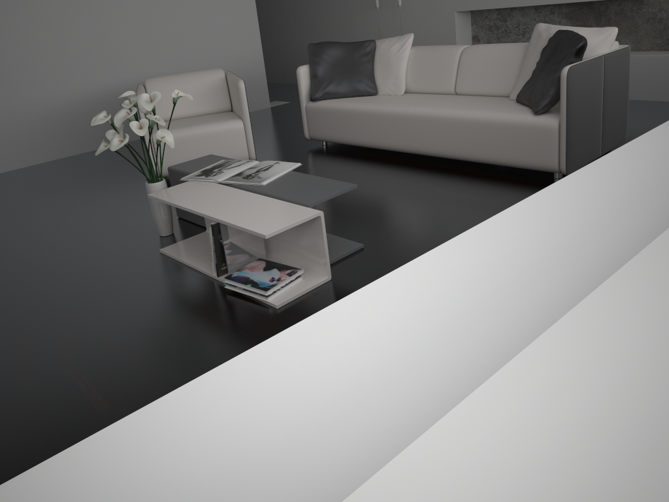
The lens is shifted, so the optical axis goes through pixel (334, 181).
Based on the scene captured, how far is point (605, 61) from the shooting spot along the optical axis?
3.34 meters

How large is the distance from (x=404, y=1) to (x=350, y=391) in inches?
267

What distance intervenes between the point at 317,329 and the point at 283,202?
2.05 metres

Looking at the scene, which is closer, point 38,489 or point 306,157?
point 38,489

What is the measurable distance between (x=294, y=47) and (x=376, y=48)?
4.05m

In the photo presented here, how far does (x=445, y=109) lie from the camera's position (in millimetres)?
3712

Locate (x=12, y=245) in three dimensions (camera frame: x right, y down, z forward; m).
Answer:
(-1.84, 0.36, 3.29)

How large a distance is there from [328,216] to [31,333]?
1.53 meters

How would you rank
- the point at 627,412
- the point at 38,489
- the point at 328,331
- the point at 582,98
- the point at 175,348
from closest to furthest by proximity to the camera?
the point at 627,412, the point at 38,489, the point at 328,331, the point at 175,348, the point at 582,98

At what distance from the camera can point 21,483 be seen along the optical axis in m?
0.34

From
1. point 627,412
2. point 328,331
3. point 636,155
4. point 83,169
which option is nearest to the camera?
point 627,412

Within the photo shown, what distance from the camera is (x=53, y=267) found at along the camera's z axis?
9.57ft

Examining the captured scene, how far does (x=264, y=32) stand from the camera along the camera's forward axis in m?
8.94

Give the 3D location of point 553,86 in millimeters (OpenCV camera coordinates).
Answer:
(1218, -531, 3207)

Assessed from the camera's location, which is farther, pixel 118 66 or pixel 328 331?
pixel 118 66

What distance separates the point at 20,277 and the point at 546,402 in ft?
10.1

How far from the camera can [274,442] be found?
0.35 meters

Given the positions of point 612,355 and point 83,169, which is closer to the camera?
point 612,355

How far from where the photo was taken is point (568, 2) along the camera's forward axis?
531cm

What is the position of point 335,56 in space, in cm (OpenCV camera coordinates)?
(1, -100, 461)

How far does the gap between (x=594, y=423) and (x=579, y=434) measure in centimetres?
1

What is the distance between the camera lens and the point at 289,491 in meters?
0.31

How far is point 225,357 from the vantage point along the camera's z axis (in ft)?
6.50
